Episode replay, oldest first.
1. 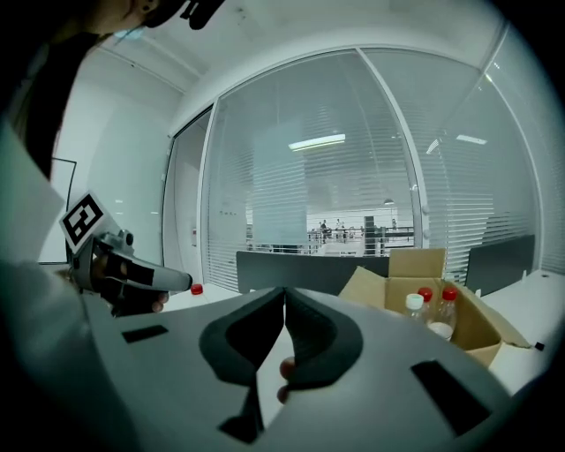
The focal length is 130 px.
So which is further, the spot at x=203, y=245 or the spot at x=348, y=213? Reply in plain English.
That would be the spot at x=203, y=245.
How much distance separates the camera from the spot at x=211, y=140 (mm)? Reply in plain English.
It's 918 millimeters away.
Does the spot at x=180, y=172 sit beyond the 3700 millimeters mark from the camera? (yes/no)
no
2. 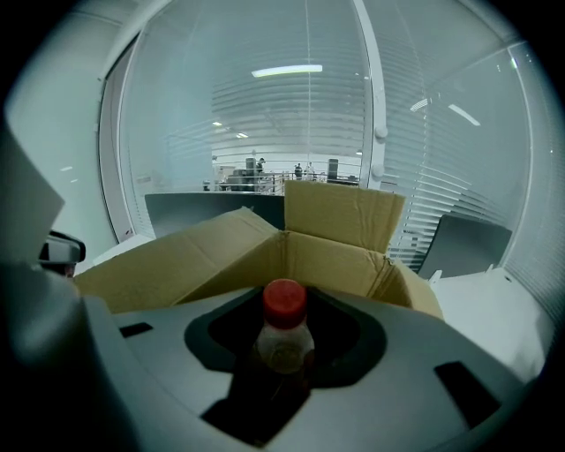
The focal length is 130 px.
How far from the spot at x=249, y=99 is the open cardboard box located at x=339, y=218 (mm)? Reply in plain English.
417 millimeters or so.
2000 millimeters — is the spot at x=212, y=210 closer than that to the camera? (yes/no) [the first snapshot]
yes
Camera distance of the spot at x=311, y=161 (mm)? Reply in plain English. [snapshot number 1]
It's about 612 millimeters away.
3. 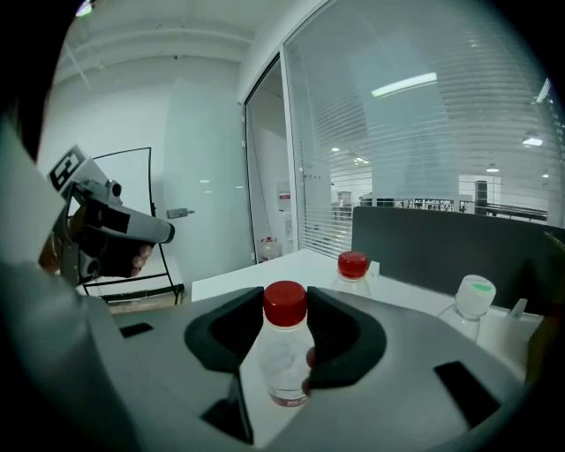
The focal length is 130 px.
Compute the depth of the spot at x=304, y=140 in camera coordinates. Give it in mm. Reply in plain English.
Its depth is about 699 millimeters.
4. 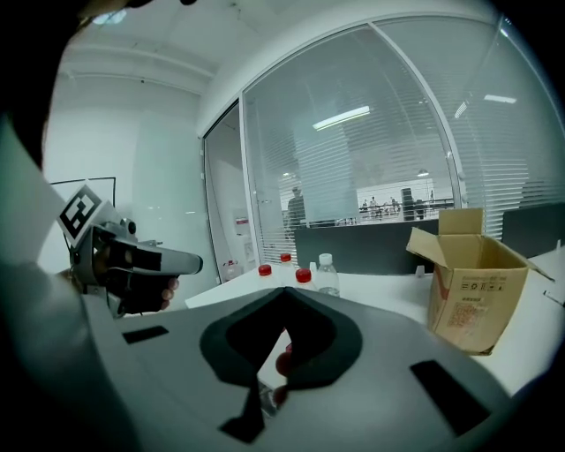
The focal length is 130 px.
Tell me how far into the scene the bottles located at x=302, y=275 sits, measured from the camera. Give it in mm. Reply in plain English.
Maybe 256 millimeters.
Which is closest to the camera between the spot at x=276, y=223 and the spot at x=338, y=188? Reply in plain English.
The nearer one is the spot at x=338, y=188.
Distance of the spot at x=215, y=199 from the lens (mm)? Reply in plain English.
1918 millimeters, roughly.
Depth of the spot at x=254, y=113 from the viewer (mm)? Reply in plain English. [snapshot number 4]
Maybe 942 millimeters.
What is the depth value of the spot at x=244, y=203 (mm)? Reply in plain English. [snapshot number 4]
Around 2388 millimeters.
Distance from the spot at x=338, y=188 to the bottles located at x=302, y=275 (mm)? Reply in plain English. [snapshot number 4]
My estimate is 575 millimeters.
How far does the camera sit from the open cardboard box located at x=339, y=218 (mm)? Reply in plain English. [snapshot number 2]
185 millimeters from the camera.
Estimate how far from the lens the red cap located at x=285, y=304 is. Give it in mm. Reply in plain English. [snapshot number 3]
That's 95 millimeters.
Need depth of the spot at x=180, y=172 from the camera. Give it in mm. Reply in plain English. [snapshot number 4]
That's 1300 millimeters.
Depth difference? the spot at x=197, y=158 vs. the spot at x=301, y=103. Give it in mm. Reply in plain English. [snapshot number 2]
129 millimeters more distance.
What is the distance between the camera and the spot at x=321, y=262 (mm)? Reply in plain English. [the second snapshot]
224 millimeters, roughly.
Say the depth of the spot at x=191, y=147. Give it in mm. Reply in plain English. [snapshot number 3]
1075 millimeters.
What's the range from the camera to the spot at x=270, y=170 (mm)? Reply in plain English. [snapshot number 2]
377 millimeters or so.
